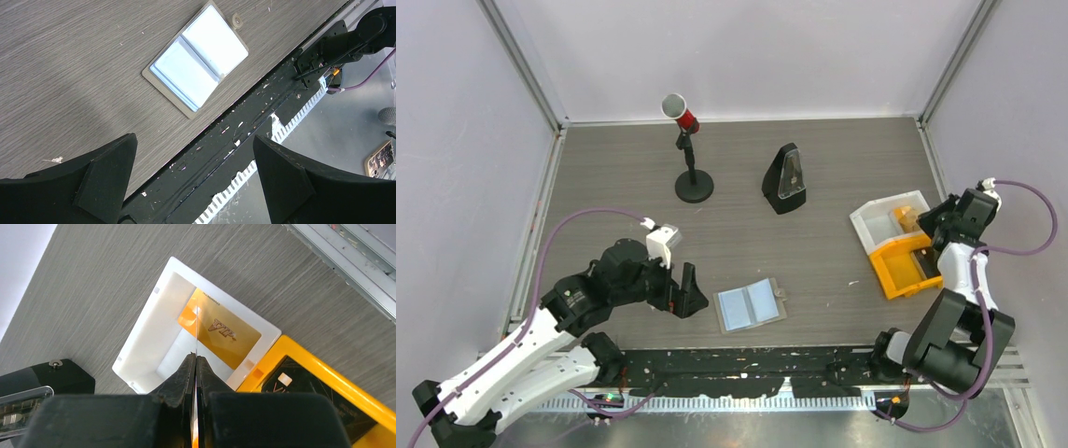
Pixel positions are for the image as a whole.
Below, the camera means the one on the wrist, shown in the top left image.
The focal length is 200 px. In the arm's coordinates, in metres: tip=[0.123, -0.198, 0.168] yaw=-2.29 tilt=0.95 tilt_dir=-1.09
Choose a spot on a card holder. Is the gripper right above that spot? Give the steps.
Card holder: pixel (196, 60)
Where the gripper would land: (146, 124)
Offset right in the image ≈ 0.072 m
Offset up in the image ≈ 0.095 m
Image right, in the arm's axes = (cos(yaw), sin(yaw)) = (cos(-2.29), sin(-2.29)) = (-0.659, -0.752)
Image up, in the arm's axes = (-sin(yaw), cos(yaw)) = (0.752, -0.659)
Move = offset right · image right + offset up · image up = 0.072 · (-0.659, -0.752) + 0.095 · (0.752, -0.659) = (0.024, -0.117) m
Target = tip + move = (0.123, -0.198) + (0.024, -0.117) = (0.147, -0.315) m
Distance to move = √(0.024² + (-0.117)²) = 0.119 m
Lined up (within 0.02 m)? 0.119 ≥ 0.02, so no
